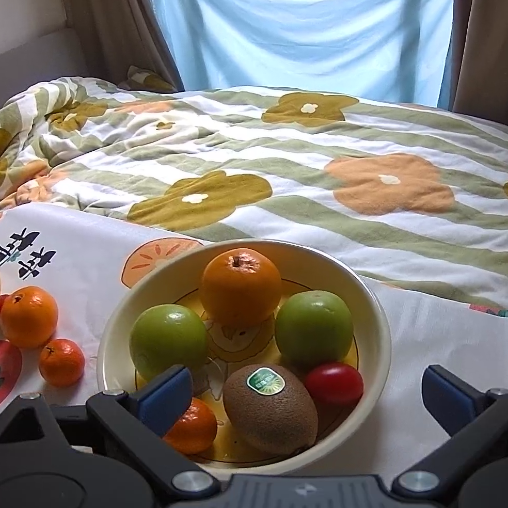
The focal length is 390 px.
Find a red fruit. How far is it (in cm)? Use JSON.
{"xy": [337, 384], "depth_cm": 22.1}
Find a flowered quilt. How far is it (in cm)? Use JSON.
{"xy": [429, 200], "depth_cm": 75.0}
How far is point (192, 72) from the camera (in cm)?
156.2
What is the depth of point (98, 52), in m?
1.44
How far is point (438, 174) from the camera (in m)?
0.82
